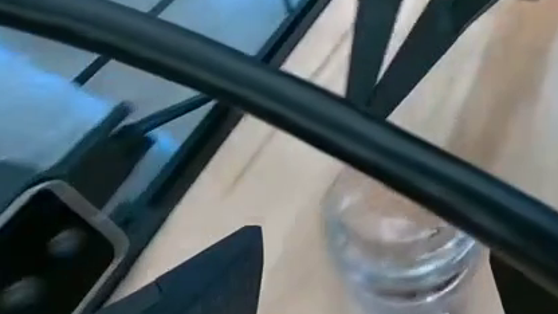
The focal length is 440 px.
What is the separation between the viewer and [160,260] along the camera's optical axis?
0.181 meters

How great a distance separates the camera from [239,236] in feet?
0.326

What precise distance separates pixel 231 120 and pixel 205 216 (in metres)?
0.056

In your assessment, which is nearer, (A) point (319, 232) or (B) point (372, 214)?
(B) point (372, 214)

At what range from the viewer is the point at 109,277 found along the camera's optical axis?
168 mm

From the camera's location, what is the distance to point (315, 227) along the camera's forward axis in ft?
0.556

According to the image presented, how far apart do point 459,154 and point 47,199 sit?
0.149 meters

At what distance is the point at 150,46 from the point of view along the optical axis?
49mm

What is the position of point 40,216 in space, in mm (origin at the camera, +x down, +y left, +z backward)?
(19, 74, -147)

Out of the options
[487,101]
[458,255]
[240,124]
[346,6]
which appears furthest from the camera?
[346,6]

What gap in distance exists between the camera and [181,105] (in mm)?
214

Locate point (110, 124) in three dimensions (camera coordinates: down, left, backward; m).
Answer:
(-0.013, 0.065, -0.179)

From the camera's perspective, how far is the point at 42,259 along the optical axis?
14.9cm

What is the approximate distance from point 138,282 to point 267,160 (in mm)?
73

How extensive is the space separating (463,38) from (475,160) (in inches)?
3.24

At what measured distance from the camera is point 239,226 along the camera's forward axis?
0.181m

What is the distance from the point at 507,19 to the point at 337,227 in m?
0.172

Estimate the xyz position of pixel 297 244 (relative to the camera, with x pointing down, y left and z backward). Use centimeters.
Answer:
(3.4, -0.7, -16.7)

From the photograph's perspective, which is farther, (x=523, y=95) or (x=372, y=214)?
(x=523, y=95)

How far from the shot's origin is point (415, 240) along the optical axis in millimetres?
104

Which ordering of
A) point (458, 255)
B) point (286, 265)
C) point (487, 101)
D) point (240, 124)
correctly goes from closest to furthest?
1. point (458, 255)
2. point (286, 265)
3. point (487, 101)
4. point (240, 124)

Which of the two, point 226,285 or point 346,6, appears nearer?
point 226,285

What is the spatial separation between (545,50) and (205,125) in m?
0.169
